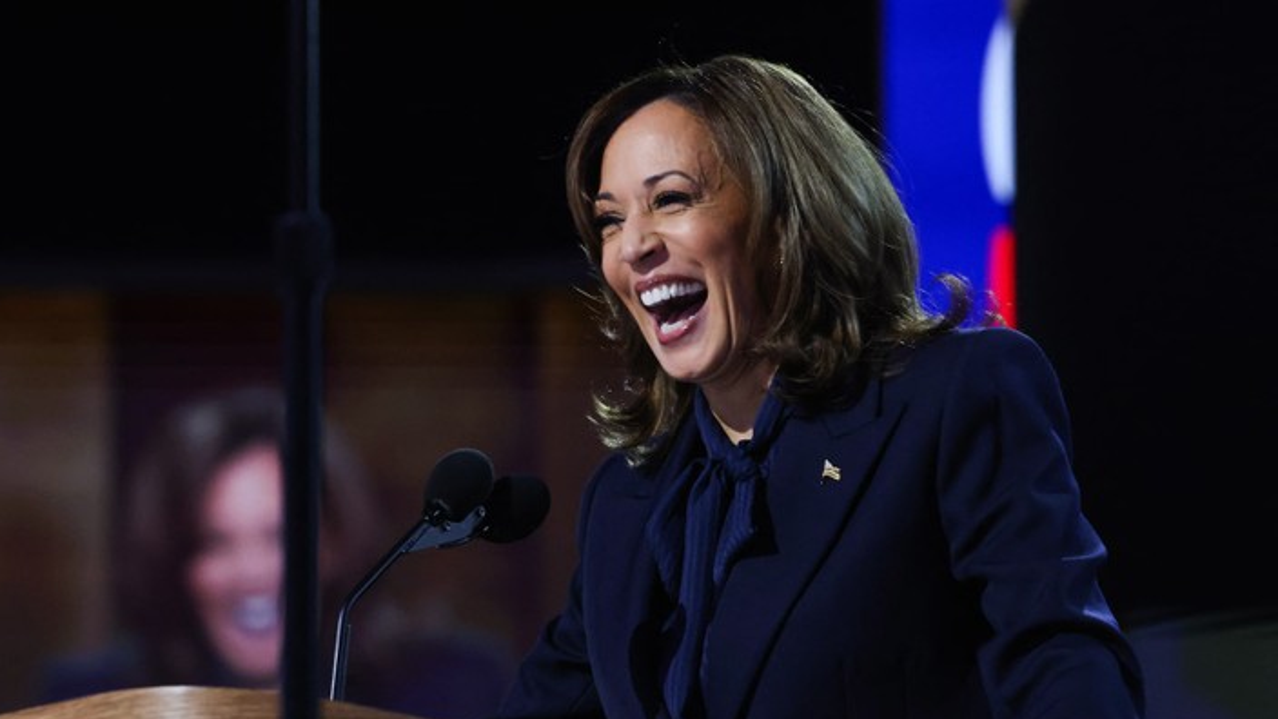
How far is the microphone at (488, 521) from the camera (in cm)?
712.2
